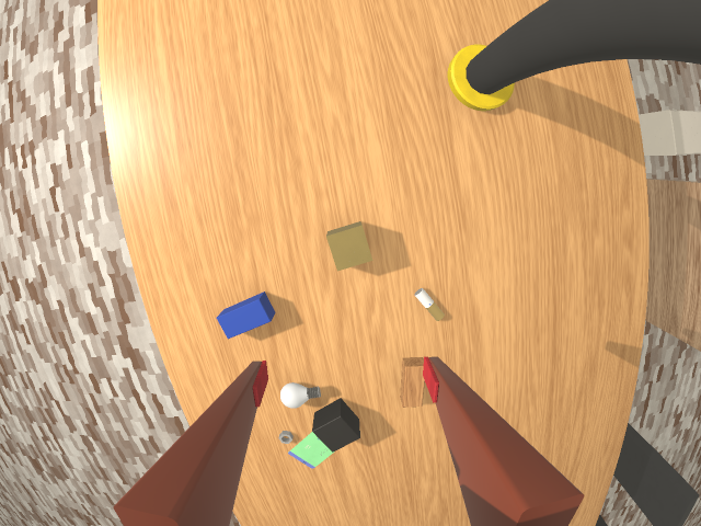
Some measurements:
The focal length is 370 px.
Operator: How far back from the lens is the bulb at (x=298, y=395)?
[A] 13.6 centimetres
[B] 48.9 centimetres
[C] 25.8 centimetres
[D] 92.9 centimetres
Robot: B
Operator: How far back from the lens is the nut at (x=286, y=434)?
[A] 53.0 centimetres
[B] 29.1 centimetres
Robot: A
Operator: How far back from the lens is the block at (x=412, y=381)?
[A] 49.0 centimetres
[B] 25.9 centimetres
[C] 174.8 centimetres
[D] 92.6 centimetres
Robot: A
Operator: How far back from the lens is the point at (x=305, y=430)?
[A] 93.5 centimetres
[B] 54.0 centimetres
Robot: B
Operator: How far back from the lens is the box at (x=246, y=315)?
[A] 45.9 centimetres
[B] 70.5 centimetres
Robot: A
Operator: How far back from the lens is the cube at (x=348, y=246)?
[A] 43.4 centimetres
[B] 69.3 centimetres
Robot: A
